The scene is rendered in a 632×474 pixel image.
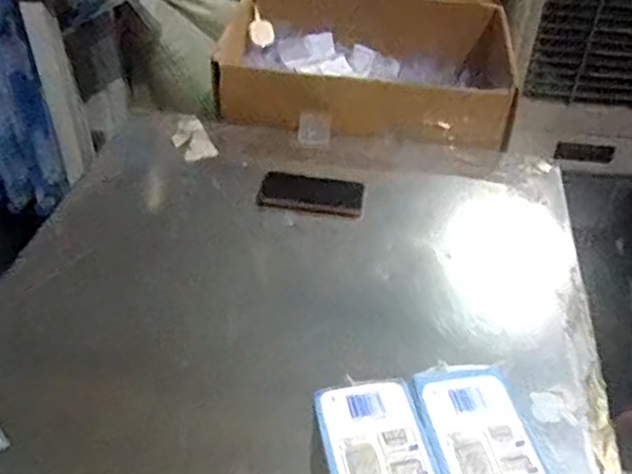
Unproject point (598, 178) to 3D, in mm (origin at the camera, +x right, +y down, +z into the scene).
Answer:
(851, -177, 1957)

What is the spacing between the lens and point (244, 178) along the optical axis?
1.053 meters

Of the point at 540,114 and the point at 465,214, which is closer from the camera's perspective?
the point at 465,214

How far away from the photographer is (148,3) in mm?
1582

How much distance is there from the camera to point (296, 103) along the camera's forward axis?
115.5 centimetres

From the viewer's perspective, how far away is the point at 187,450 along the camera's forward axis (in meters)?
0.746

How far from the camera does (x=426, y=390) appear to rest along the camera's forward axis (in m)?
0.578

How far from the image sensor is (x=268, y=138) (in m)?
1.146

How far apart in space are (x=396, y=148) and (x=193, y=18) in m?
0.825

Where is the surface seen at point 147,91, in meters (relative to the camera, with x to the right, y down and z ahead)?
(-0.455, -0.392, 1.751)

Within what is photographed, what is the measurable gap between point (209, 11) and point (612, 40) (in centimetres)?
103.7

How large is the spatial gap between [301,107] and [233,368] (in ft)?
1.740

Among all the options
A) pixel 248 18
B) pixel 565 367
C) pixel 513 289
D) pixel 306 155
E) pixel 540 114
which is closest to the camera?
pixel 565 367

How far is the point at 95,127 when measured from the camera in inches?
70.08

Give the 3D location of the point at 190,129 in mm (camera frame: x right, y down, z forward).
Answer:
(-224, -191, 1159)

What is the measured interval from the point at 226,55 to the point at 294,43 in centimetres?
19.8

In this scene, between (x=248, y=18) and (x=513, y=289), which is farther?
(x=248, y=18)

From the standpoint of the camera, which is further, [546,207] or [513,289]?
[546,207]

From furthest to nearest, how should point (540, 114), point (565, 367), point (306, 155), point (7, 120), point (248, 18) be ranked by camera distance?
point (540, 114)
point (7, 120)
point (248, 18)
point (306, 155)
point (565, 367)

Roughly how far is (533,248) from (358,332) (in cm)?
31.5

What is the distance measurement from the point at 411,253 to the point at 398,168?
19.2 centimetres

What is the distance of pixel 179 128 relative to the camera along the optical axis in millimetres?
1162

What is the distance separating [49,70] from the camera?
1.346 metres
